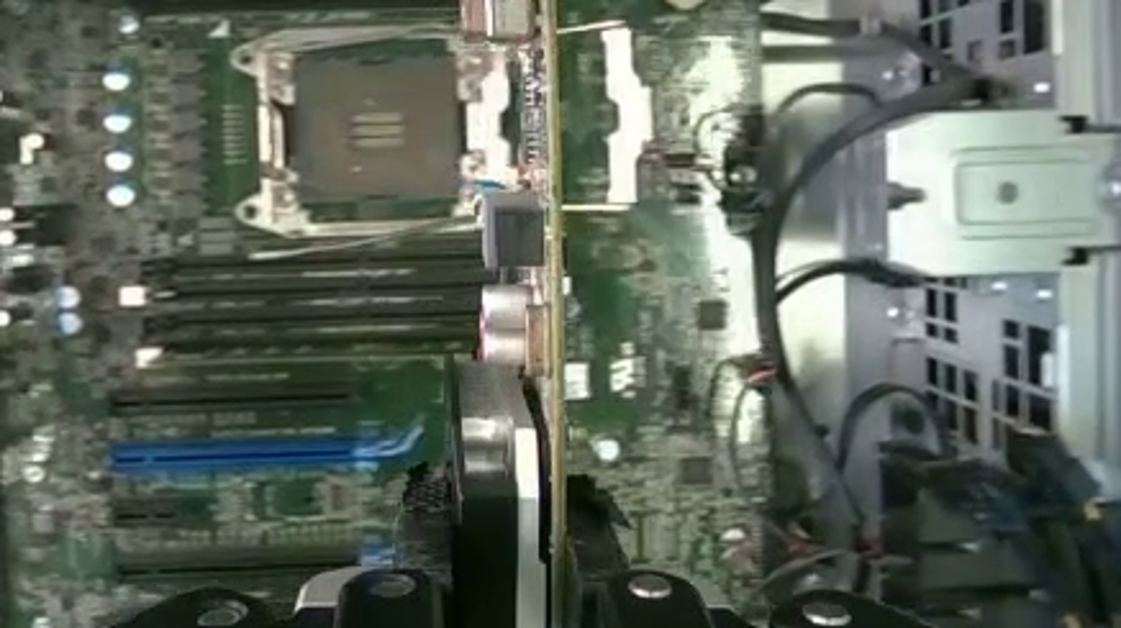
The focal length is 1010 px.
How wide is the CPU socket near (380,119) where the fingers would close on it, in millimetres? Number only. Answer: 88
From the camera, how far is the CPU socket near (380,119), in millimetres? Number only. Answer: 367
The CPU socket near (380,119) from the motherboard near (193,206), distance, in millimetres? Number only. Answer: 74
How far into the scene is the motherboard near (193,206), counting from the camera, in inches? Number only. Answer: 14.3
